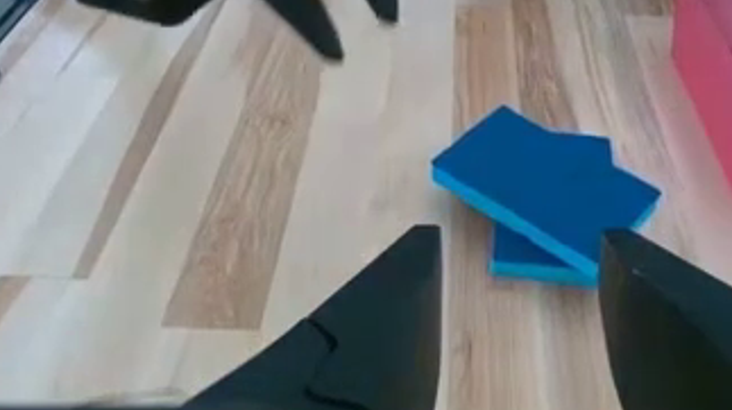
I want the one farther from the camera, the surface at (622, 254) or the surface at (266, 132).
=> The surface at (266, 132)
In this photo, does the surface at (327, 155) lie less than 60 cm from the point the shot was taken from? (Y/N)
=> Y
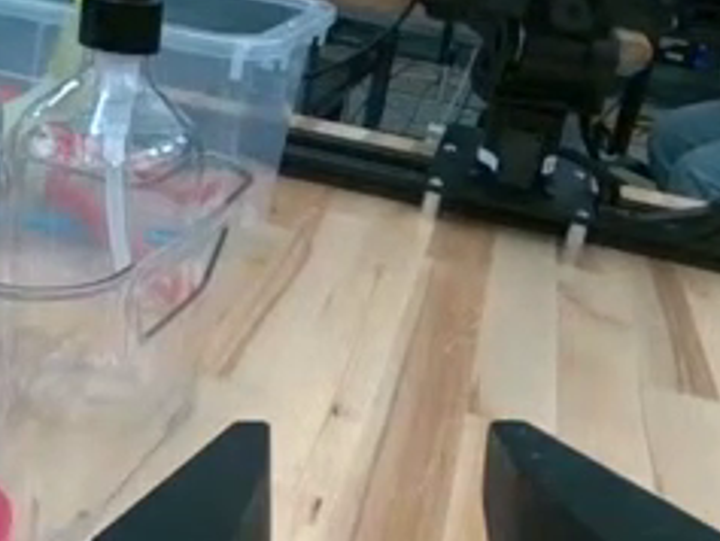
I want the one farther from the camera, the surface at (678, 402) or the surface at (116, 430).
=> The surface at (678, 402)
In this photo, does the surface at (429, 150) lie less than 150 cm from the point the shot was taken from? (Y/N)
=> Y
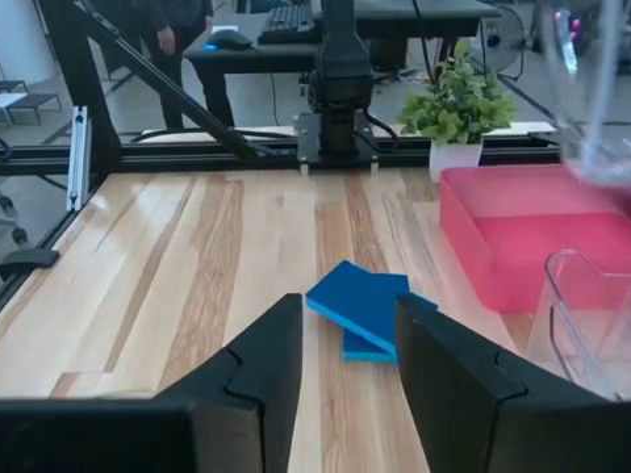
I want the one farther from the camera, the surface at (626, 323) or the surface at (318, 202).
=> The surface at (318, 202)
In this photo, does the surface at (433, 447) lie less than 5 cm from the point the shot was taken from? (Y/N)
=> N
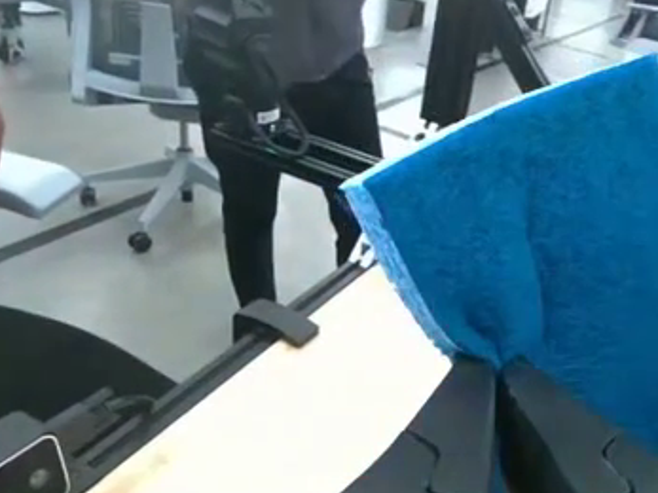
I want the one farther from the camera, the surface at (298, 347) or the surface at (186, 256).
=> The surface at (186, 256)
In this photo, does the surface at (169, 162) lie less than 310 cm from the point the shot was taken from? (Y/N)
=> Y
